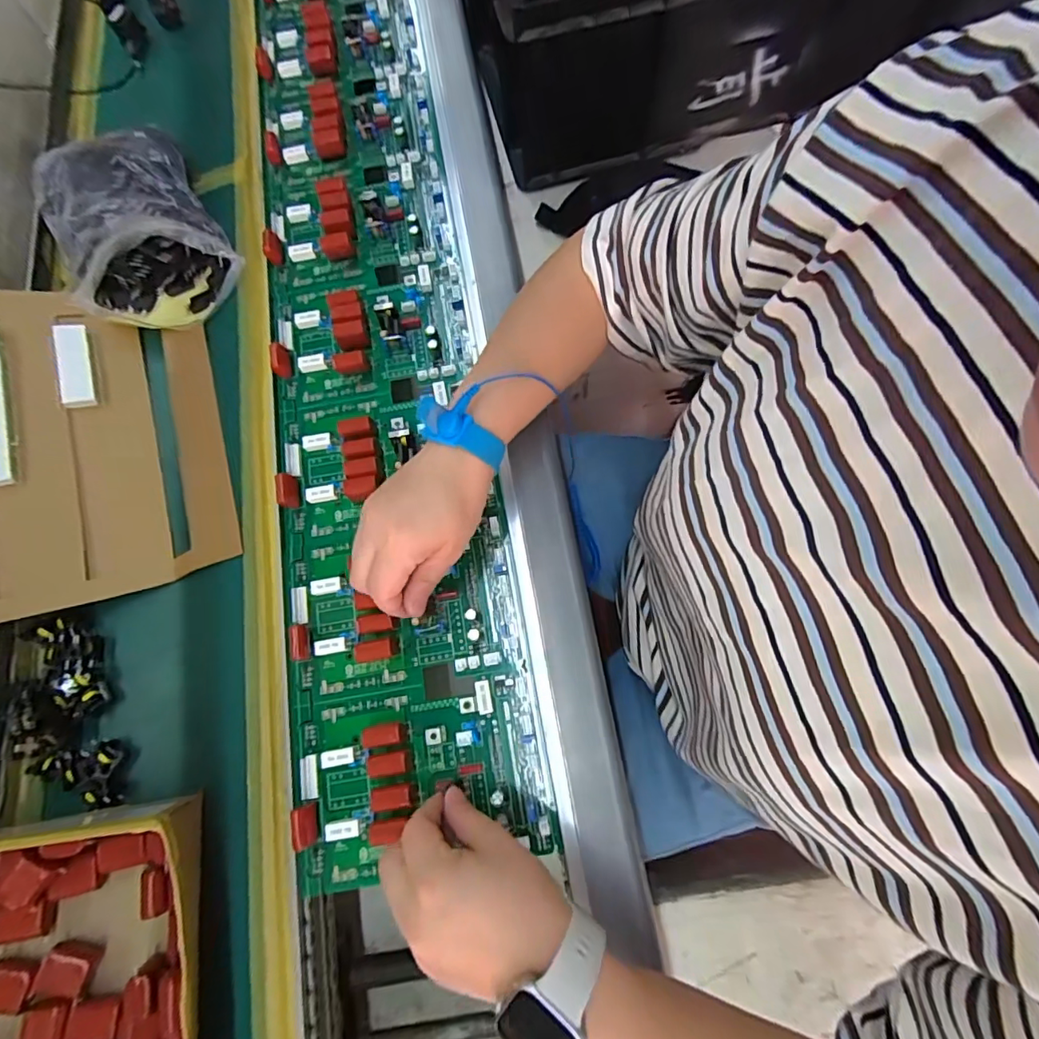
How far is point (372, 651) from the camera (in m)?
0.363
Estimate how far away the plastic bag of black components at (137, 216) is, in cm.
44.8
